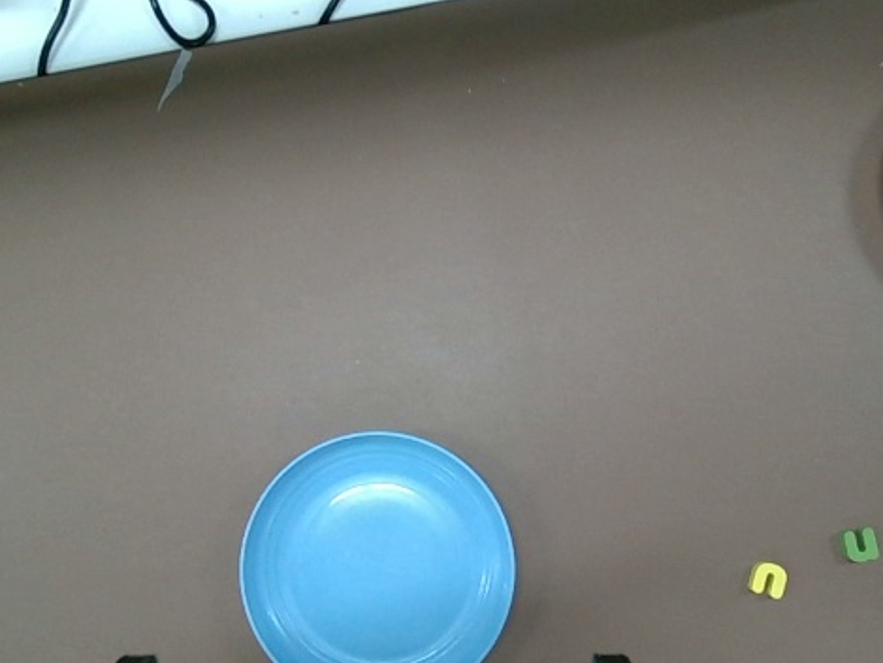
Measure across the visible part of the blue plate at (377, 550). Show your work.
Physical size ≈ 19.7 cm
Edges: (241, 571), (514, 571)
Size in the image = 514 − 241 = 273 px
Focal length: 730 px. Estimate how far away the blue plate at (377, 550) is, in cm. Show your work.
Distance = focal length × physical size ÷ size in the image = 730 × 19.7 ÷ 273 = 52.7 cm
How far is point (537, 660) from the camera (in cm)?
53.9
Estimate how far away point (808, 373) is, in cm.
55.4
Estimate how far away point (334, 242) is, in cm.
56.5
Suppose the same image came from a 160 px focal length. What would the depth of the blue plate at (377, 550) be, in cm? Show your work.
Distance = focal length × physical size ÷ size in the image = 160 × 19.7 ÷ 273 = 11.5 cm
